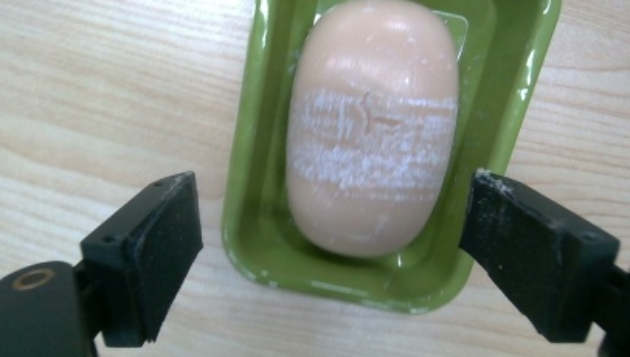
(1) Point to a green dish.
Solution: (x=252, y=173)
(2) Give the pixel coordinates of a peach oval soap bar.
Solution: (x=373, y=126)
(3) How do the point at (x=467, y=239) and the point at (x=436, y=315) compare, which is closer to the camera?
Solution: the point at (x=467, y=239)
